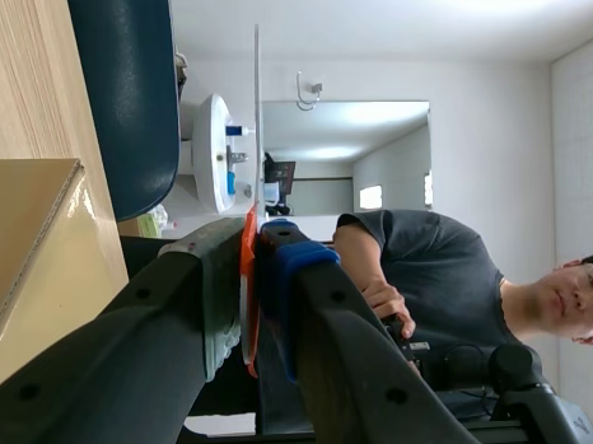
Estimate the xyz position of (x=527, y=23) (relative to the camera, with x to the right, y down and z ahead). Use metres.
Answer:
(1.041, -0.895, 2.218)

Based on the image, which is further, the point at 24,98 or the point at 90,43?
the point at 90,43

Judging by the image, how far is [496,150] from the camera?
266.2cm

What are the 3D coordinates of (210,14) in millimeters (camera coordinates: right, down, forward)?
(-373, -902, 2168)

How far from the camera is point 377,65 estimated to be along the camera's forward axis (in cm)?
265.4

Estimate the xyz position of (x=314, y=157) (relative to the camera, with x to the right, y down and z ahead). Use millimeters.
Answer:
(122, -429, 3312)

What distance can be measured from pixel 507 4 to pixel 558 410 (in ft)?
5.758

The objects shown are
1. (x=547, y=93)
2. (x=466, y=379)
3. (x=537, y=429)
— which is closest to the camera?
(x=537, y=429)

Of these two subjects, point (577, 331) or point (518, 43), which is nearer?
point (577, 331)

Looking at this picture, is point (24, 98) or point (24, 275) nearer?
point (24, 275)

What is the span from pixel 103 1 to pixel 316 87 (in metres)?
2.233

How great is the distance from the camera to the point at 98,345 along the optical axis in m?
0.068

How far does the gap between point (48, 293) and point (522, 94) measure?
9.593 feet

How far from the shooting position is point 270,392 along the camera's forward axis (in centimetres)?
94.4

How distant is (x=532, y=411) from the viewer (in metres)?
0.884

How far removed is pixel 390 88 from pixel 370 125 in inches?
11.23

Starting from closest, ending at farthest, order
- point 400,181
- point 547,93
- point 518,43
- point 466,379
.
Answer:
point 466,379 → point 518,43 → point 547,93 → point 400,181

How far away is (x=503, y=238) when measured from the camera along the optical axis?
8.675 feet

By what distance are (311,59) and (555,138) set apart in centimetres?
137.3

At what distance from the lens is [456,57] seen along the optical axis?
2630 mm

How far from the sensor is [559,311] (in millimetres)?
1014

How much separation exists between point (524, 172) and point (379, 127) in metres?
0.838

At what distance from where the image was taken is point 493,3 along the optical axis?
2.048 meters
